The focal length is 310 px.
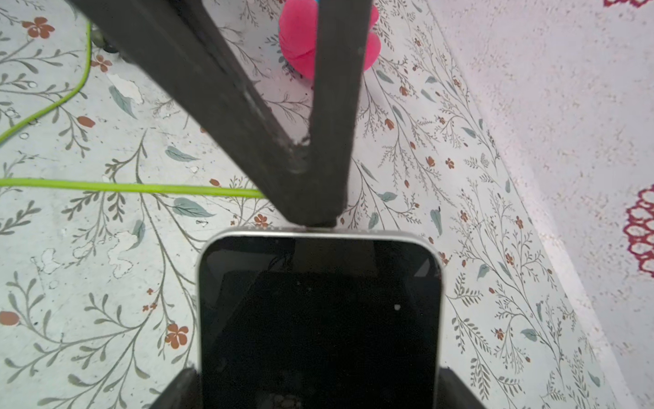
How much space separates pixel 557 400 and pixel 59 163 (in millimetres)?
563

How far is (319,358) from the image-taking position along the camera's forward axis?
9.5 cm

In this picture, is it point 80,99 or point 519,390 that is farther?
point 519,390

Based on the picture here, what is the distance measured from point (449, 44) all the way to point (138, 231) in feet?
2.025

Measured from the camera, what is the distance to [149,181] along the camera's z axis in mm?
237

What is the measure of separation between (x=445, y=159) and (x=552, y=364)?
286 mm

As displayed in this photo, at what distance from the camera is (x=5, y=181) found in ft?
0.631

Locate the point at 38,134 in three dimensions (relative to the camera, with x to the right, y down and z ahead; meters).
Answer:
(-0.203, -0.045, 0.210)

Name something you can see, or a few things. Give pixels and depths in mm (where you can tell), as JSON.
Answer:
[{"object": "green cable", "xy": [96, 187]}, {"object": "table", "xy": [24, 300], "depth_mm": 176}]

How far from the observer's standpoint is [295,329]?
9.4cm

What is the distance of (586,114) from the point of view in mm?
470

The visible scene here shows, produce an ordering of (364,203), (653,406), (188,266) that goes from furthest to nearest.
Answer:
(653,406)
(364,203)
(188,266)

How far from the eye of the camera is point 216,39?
66mm

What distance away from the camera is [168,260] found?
0.732 ft

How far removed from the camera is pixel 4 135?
200 mm

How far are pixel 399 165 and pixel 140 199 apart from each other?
289 mm

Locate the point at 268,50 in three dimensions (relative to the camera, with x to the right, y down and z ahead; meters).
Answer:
(-0.067, -0.164, 0.354)

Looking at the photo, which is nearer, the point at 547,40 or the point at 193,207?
the point at 193,207
